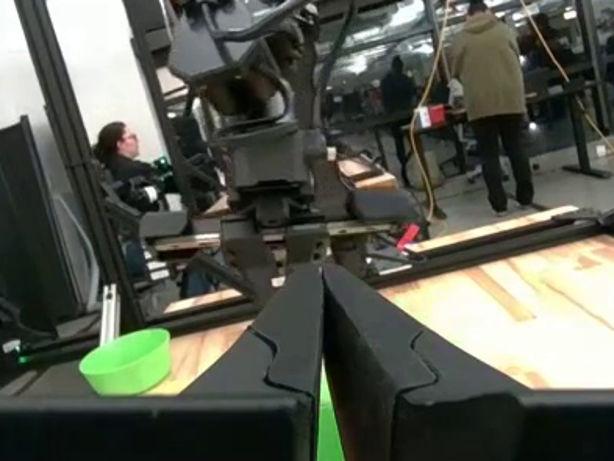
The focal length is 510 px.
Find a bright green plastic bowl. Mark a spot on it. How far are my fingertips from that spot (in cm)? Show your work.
Where the fingertips would meet: pixel (329, 297), depth: about 10.9 cm
Bright green plastic bowl: pixel (128, 364), depth: about 60.8 cm
Forward = object depth - fingertip depth = 60.8 - 10.9 = 49.9 cm
Right of the fingertips: about -19.2 cm
Down from the fingertips: about 16.6 cm
Distance = sqrt(forward^2 + right^2 + down^2) = sqrt(49.9^2 + (-19.2)^2 + 16.6^2) = 56.0 cm
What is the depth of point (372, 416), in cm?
7.2
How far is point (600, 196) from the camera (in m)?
3.216
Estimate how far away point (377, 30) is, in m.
3.644
